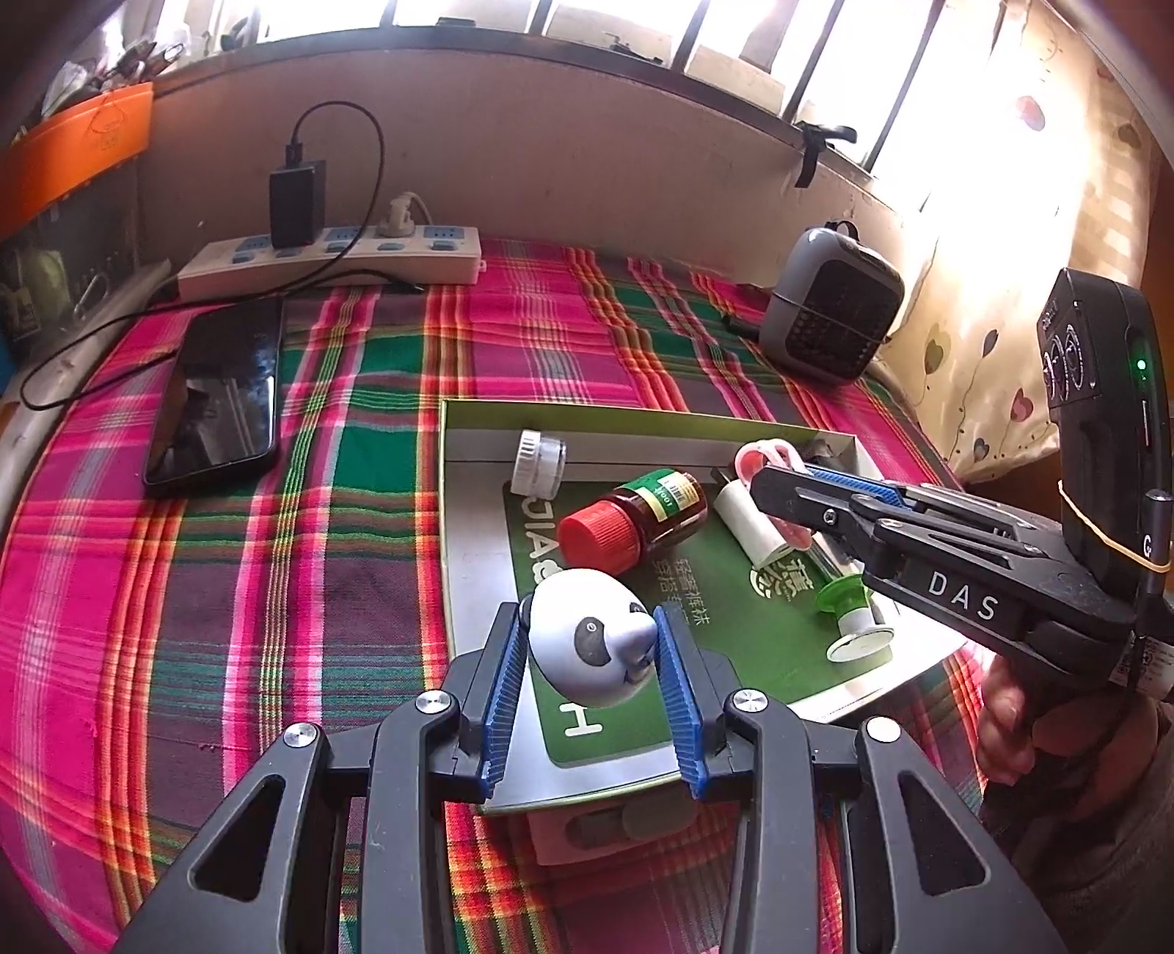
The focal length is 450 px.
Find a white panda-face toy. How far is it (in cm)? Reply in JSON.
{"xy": [593, 637], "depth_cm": 10.6}
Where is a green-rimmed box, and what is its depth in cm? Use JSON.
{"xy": [572, 753], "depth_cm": 12.9}
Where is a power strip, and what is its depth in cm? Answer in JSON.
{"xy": [438, 253], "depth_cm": 28.4}
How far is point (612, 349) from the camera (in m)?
0.295
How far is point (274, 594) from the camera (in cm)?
13.6
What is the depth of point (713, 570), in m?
0.194
